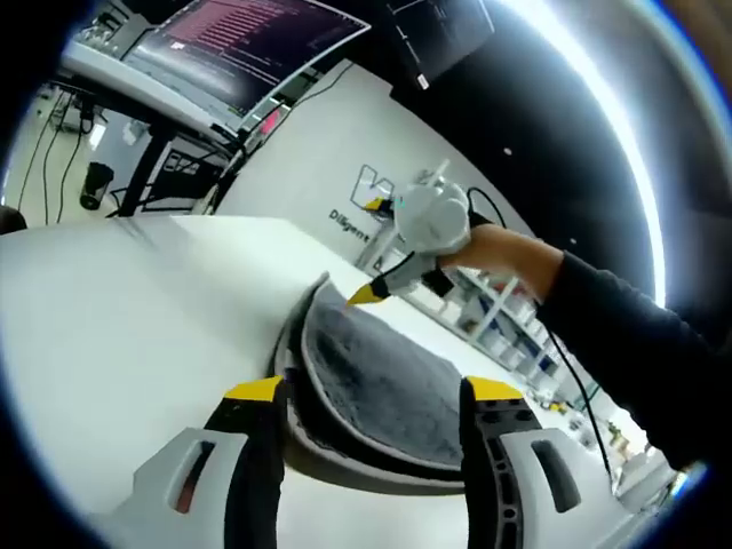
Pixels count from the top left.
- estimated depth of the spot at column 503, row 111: 1.8m
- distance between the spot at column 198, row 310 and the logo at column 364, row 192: 2.7m
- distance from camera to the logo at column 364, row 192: 2.7m
